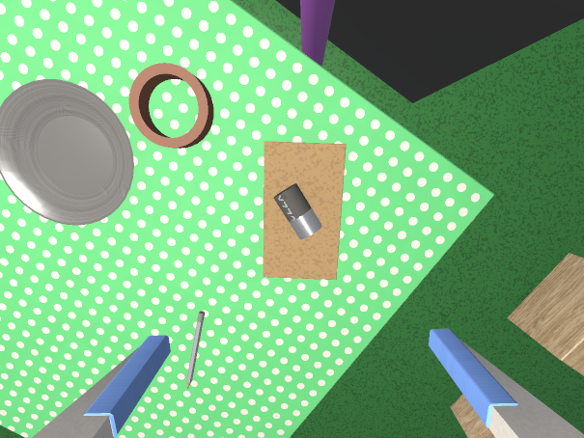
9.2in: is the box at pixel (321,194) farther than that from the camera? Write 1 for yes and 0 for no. 1
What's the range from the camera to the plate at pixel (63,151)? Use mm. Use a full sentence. The plate at pixel (63,151) lies at roughly 399mm from the camera.
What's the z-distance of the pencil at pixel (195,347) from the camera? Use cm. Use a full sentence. Measured from the camera, the pencil at pixel (195,347) is 45.3cm away.
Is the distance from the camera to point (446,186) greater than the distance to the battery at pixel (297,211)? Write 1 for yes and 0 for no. 1
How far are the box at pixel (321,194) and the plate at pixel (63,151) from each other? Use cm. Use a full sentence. From the box at pixel (321,194) to the plate at pixel (63,151) it is 36.3cm.
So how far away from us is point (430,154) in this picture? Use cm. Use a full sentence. The distance between the lens and point (430,154) is 38.3cm.
